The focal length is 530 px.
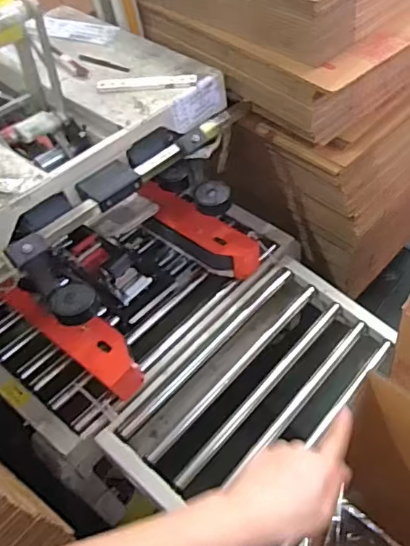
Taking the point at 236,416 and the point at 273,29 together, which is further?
the point at 236,416

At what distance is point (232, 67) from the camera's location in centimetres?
112.9

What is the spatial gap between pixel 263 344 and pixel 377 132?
0.551 metres

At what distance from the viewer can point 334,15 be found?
0.954 metres

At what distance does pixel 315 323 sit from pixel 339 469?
751 mm

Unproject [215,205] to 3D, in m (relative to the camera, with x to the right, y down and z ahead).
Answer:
(0.025, -0.137, 1.088)

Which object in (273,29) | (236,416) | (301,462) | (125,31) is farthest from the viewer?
(125,31)

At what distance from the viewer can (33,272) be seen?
0.987 m

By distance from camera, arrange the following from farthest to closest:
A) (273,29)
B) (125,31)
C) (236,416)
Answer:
1. (125,31)
2. (236,416)
3. (273,29)

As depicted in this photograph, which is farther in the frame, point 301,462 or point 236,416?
point 236,416

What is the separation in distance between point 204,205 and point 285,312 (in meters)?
0.328

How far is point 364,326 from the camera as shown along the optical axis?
3.859 feet

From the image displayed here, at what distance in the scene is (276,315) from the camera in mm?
1257

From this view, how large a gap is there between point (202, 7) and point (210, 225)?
1.522 ft

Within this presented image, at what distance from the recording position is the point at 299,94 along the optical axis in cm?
101.6

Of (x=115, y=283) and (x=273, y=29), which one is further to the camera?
(x=115, y=283)

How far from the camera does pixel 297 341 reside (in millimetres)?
1207

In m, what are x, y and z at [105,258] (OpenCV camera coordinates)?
(-0.234, -0.037, 1.391)

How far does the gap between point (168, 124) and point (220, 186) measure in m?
0.157

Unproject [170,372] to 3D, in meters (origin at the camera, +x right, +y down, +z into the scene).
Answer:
(-0.063, 0.206, 1.151)

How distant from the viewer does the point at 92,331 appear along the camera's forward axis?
1124 millimetres

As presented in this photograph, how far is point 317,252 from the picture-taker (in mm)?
1457

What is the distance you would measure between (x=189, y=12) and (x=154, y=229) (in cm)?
48.8
